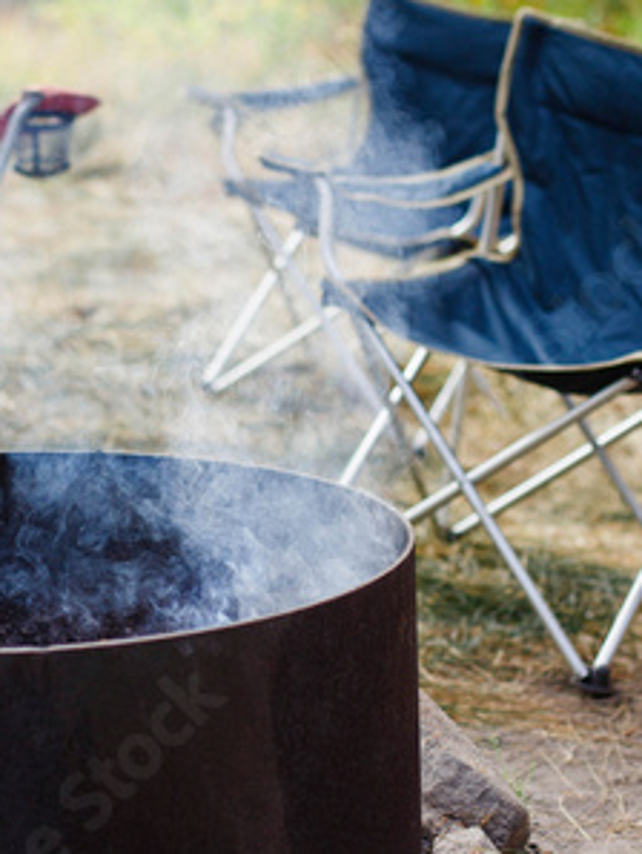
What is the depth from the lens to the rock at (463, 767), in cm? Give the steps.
Opposite edges: (419, 709), (529, 835)
True size across the line of sight ~ 19.2 cm
Apparent size = sqrt((529 - 419)**2 + (835 - 709)**2) = 167 px
Focal length ~ 1560 px
Distance = focal length * true size / apparent size = 1560 * 19.2 / 167 = 179.4 cm
